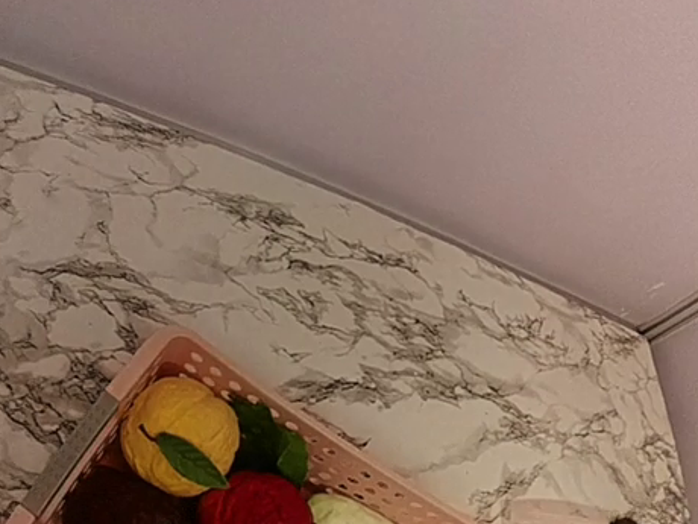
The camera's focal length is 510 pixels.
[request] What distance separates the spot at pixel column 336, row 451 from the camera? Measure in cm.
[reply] Depth: 31.5 cm.
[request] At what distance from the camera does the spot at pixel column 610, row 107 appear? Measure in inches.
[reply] Looks like 19.8 in.
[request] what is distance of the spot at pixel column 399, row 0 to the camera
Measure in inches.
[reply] About 17.0 in from the camera.
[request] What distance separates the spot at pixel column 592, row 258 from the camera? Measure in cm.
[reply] Maybe 69.5 cm.
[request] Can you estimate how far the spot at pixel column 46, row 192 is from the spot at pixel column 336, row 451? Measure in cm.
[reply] roughly 31.9 cm
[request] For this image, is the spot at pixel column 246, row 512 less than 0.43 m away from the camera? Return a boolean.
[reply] True
